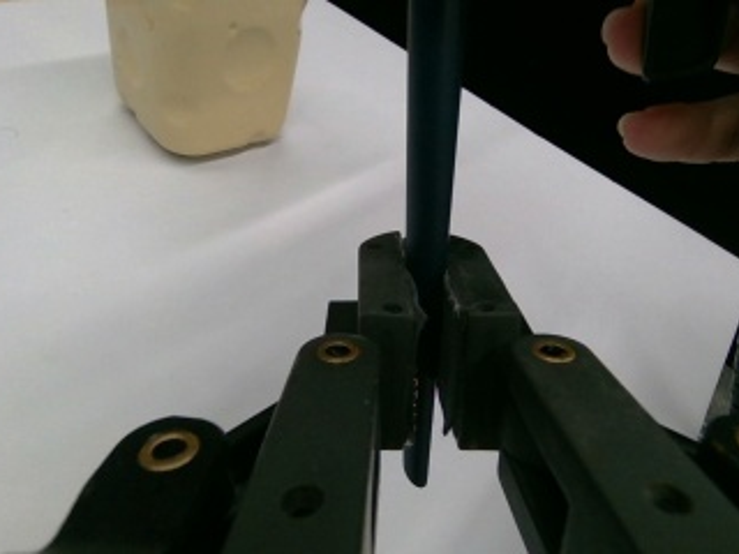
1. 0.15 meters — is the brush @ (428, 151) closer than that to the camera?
yes
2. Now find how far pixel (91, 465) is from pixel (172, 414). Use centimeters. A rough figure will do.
My estimate is 3 centimeters.
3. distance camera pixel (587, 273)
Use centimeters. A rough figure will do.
Somewhere near 31 centimeters.
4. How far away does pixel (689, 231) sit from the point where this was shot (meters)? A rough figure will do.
It's 0.38 meters away.
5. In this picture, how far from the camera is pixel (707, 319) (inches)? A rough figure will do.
Approximately 12 inches.
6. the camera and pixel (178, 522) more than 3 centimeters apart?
yes
